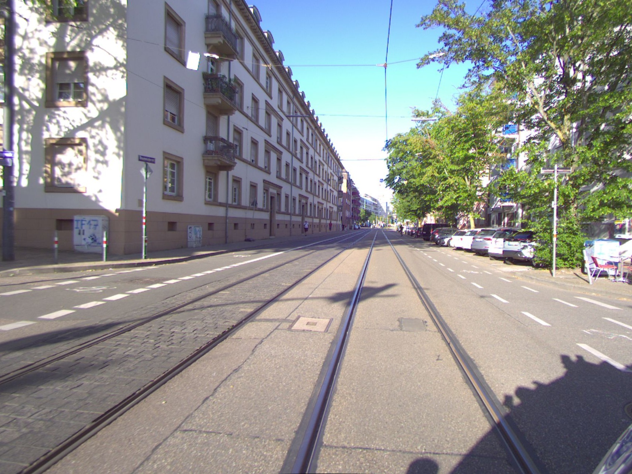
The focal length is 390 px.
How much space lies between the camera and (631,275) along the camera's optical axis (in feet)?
39.3

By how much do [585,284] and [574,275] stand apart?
6.27 feet

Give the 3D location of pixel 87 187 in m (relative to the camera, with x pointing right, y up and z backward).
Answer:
(-8.72, 1.83, -15.22)

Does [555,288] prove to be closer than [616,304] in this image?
No

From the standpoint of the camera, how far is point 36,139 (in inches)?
612

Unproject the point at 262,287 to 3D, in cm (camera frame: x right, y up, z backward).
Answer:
(-119, -109, -886)

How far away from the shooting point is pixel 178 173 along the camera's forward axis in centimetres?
1907

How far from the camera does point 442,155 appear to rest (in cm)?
3052

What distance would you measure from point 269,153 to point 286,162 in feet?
22.4

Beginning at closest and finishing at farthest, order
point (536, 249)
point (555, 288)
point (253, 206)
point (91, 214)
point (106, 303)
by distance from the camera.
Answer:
point (106, 303) < point (555, 288) < point (536, 249) < point (91, 214) < point (253, 206)

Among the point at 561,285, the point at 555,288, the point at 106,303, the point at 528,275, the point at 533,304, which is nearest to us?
the point at 106,303

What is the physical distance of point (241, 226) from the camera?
90.5 ft

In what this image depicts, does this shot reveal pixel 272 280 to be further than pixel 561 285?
No

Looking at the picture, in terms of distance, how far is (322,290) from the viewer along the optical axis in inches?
337

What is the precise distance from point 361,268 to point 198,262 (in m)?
5.87

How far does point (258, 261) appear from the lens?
14.7m

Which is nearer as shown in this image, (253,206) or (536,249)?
(536,249)

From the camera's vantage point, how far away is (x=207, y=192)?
2256 cm

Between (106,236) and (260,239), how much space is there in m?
17.3

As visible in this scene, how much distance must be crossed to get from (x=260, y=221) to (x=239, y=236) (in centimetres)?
467

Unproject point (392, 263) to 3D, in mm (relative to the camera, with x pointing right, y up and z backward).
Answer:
(2983, -981, -15119)

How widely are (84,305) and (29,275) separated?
14.9 feet

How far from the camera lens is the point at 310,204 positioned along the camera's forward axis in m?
55.5
